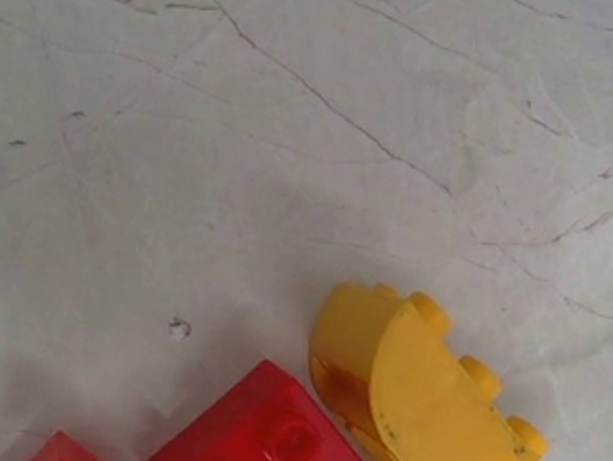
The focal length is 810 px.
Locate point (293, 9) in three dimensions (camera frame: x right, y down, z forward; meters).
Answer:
(-0.003, -0.042, 0.160)

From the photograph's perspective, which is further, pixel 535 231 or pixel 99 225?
pixel 535 231

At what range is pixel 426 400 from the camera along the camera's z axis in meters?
0.14

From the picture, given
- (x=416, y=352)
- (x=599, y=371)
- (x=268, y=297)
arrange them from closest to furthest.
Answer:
(x=416, y=352), (x=268, y=297), (x=599, y=371)

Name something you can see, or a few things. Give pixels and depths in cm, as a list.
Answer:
- yellow curved lego [453,439]: 13.8 cm

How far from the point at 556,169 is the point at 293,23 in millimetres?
66

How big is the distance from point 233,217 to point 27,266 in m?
0.04

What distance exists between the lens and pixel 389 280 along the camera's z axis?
168 millimetres

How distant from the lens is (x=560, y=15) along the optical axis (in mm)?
178

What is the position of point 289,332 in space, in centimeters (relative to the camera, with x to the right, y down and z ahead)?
(-0.4, 2.1, 16.2)

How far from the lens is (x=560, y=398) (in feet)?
0.60

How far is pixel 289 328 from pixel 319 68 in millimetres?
51

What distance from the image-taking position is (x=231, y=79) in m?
0.16

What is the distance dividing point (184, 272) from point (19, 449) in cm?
4.5

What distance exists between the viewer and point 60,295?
147 millimetres

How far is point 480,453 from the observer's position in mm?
139

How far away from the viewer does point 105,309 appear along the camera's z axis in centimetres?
15.0

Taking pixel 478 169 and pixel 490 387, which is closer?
pixel 490 387
